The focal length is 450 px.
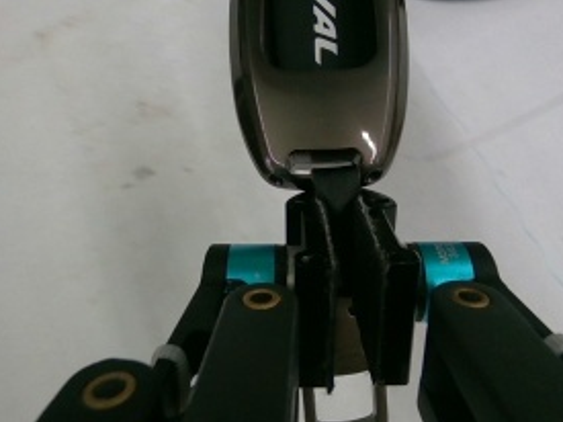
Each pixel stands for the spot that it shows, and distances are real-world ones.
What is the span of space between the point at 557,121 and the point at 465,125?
0.133ft

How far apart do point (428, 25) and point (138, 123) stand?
0.148 meters

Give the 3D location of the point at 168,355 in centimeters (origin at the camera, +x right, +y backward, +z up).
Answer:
(-1.7, -6.7, -2.2)

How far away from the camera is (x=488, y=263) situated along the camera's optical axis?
0.272 feet

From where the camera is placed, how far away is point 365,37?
0.092 m

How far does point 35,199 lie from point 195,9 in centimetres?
12.3

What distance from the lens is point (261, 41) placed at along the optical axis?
0.090 m

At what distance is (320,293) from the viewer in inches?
3.15

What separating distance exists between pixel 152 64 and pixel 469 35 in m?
0.155

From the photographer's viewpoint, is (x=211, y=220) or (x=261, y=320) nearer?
(x=261, y=320)

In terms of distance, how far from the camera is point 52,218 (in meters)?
0.207

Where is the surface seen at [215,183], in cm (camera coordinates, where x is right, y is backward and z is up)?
(-3.0, -20.3, 1.3)

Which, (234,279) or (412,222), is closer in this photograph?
(234,279)

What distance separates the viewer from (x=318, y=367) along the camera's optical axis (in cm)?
8.1

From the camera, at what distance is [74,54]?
0.229 m

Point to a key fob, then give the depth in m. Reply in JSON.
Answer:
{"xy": [320, 66], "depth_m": 0.090}

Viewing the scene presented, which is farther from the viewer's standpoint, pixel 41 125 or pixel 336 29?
pixel 41 125

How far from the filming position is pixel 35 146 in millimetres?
217
